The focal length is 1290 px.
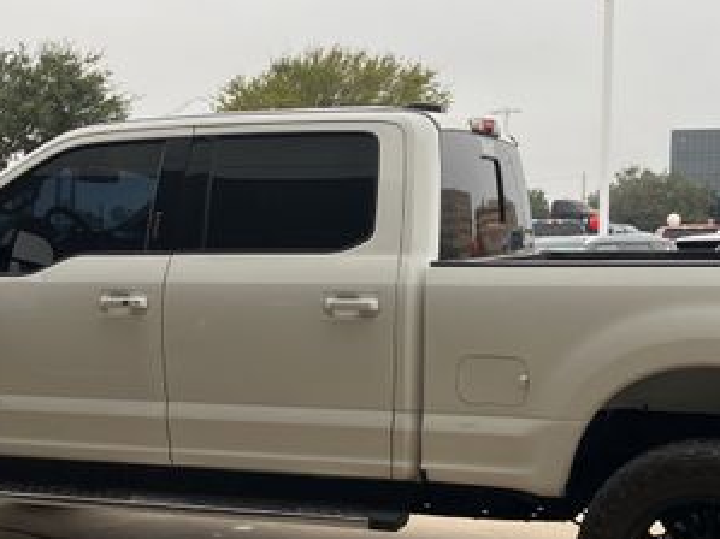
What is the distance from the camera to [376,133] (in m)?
4.99

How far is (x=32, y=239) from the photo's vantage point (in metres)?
5.41

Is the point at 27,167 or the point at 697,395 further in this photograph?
the point at 27,167

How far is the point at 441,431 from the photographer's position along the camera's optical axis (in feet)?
15.2

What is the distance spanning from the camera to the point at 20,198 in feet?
17.9

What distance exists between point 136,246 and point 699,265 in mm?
2246

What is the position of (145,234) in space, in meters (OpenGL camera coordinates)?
(-0.86, 0.14, -5.24)

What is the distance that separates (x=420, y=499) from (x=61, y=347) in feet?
5.20

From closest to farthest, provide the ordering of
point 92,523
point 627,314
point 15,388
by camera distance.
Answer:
1. point 627,314
2. point 15,388
3. point 92,523

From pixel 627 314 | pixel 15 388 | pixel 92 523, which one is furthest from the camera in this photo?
pixel 92 523

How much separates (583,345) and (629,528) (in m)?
0.64

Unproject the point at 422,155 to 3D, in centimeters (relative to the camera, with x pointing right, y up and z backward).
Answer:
(24, 43, -492)

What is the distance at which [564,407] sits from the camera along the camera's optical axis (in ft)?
14.6

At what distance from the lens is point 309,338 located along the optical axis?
15.8ft

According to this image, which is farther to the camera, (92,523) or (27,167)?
(92,523)

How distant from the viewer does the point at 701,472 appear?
4.24m

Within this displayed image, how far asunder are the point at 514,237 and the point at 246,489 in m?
1.66

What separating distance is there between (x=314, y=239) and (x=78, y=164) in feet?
3.79

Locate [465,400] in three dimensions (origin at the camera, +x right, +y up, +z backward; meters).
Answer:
(0.38, -0.47, -4.59)

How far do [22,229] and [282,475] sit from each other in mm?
1536

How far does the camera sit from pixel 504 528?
7.06 m

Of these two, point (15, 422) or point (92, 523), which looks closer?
point (15, 422)

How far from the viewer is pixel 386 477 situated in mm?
4748
